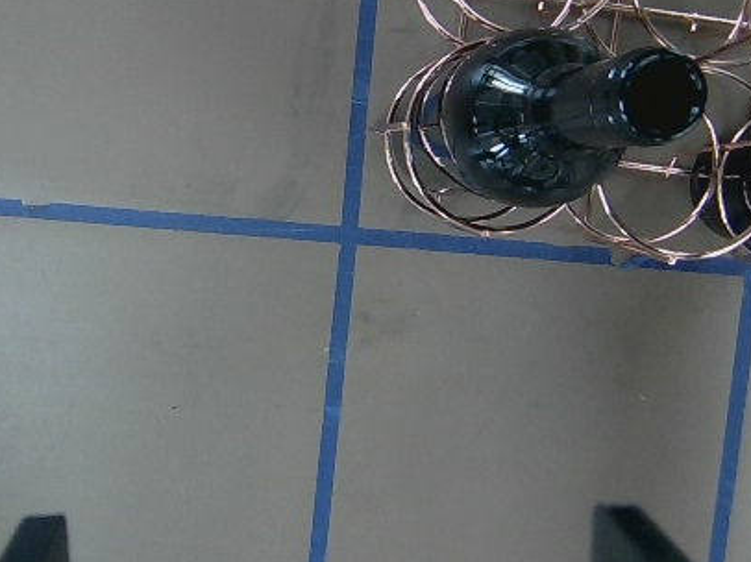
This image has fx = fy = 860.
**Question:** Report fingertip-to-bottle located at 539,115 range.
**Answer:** 0.195 m

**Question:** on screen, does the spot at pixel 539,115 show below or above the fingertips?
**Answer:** above

